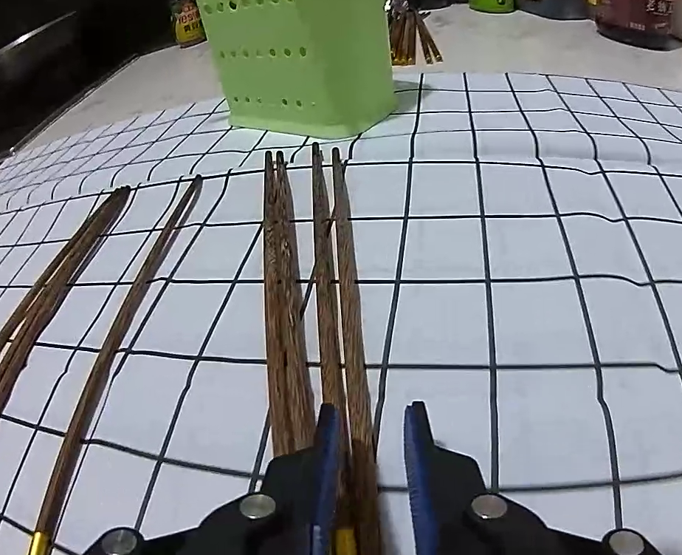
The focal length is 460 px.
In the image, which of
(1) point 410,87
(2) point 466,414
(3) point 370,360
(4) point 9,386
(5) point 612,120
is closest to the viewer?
(2) point 466,414

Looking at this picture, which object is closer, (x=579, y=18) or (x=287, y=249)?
(x=287, y=249)

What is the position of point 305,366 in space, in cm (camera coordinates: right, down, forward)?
(-1.4, 3.4, 17.4)

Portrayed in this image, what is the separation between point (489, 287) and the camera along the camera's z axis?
188mm

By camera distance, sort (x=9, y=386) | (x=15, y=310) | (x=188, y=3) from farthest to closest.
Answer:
(x=188, y=3) → (x=15, y=310) → (x=9, y=386)

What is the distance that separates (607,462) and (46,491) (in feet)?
0.70

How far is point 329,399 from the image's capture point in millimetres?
159

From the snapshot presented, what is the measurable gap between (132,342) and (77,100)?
2.283 ft

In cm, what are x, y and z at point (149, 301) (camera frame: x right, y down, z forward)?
(-9.9, 1.1, 22.1)

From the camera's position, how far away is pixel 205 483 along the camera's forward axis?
144 millimetres

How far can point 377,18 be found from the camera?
28.8 cm

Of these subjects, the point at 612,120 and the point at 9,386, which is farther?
the point at 612,120

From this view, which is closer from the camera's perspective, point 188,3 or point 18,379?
point 18,379

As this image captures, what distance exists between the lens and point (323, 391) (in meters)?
0.16

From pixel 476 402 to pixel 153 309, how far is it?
160 millimetres

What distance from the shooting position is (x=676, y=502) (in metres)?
0.10

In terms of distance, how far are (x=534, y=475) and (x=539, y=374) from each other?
0.131ft

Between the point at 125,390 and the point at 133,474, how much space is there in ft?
0.14

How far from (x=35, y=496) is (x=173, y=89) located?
1.728ft

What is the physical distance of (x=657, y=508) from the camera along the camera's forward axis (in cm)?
10.3

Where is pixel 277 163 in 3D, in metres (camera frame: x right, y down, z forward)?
(-0.042, -0.075, 0.293)

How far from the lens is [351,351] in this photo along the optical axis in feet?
0.56

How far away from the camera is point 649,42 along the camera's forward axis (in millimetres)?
435
